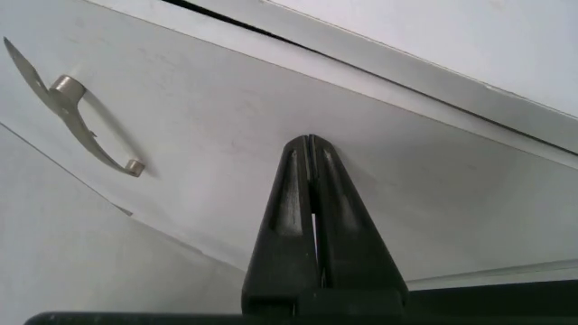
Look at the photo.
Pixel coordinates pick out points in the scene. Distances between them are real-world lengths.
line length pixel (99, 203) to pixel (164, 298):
31.6 centimetres
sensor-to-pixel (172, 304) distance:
76.4 centimetres
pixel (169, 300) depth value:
76.3 centimetres
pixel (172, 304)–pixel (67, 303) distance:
26.5 centimetres
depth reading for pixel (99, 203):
81.7 centimetres
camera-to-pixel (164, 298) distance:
76.2 centimetres
